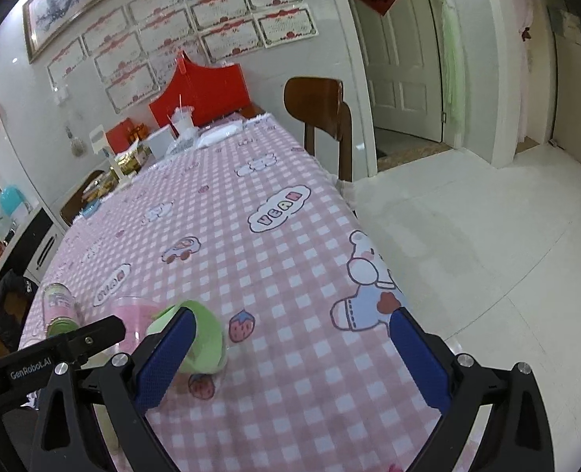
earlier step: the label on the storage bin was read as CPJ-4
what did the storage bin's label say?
the storage bin's label said CPJ-4.
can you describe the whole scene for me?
a long table with a pink and white checked cover printed with cartoon bears runs along the left side of a room, with cups at the near end and a clutter of items at the far end. a brown chair sits by the far end, framed sheets hang on the wall behind, and there's a pale tiled floor and a door to the right. black gripper fingers show at the bottom of the view.
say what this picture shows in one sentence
a robot gripper's view of a table with a checked cartoon-bear tablecloth, some cups close by and assorted items further back in a light-coloured room.
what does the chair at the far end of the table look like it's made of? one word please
wood
If you measured straight from the surface at (462, 183) to the surface at (135, 283) with a ruler, what would you get? Use centimetres.
174.1
Roughly how much farther back than the green cup seen at (204, 339) is the surface at (271, 91)? Use centimetres.
91.0
Find the real distance, not the image one, between the surface at (271, 91) and the green cup seen at (204, 339). Use centimetres.
122.2
